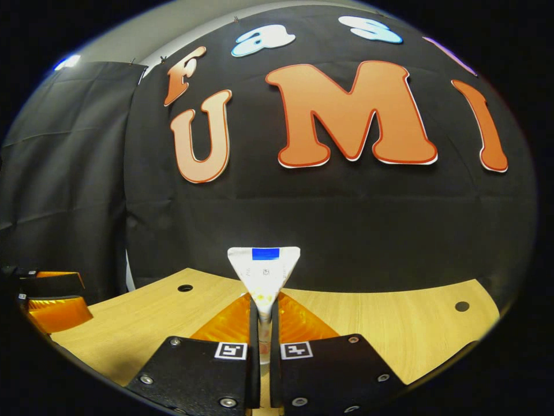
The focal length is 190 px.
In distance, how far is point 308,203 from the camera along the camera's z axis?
0.383 meters

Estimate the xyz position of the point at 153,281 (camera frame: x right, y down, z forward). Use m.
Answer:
(-0.521, 0.354, 0.587)

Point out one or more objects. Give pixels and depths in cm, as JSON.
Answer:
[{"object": "toothpaste tube", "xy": [264, 271], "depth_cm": 12.9}, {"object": "table", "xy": [381, 323], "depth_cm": 27.0}]

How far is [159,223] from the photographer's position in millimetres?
564

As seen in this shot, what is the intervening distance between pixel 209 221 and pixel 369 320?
0.527 metres

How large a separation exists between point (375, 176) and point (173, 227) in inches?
24.97

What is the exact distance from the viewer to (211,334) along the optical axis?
7.1cm

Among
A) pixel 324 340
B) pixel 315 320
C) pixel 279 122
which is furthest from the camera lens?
pixel 279 122

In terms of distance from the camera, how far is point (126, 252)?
55.2 centimetres

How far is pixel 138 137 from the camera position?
1.641ft

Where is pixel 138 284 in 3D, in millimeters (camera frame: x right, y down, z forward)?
(-616, 388, 576)

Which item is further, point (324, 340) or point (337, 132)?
point (337, 132)

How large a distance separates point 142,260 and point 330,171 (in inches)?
29.81

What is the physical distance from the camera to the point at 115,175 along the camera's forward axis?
50.0 cm

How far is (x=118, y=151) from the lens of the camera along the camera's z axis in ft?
1.617

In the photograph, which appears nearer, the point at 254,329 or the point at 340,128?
the point at 254,329

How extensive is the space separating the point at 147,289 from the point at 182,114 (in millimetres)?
694

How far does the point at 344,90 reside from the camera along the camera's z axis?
0.908ft
